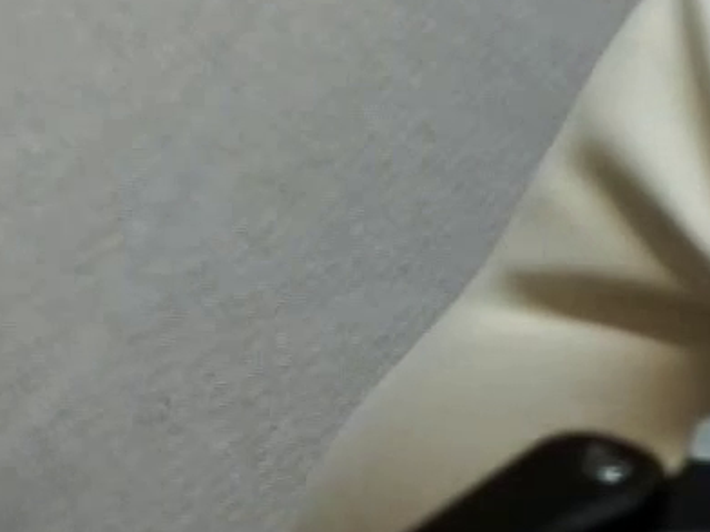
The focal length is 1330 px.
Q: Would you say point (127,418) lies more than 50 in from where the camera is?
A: nope
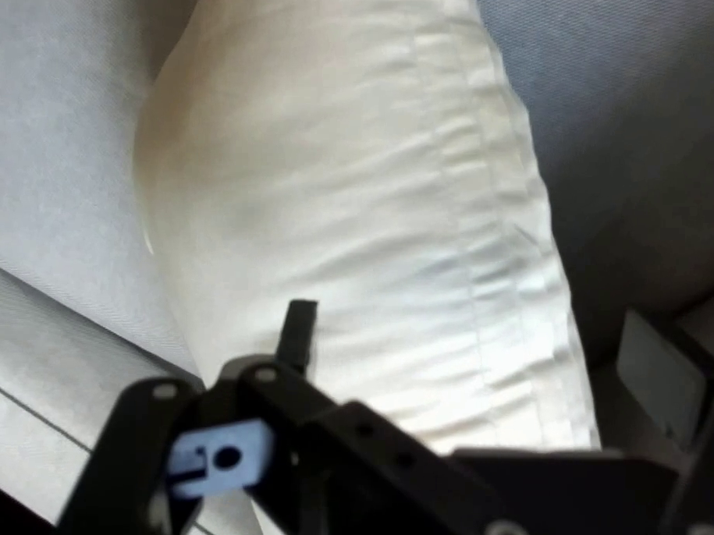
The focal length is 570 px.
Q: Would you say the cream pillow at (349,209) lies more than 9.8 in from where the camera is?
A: nope
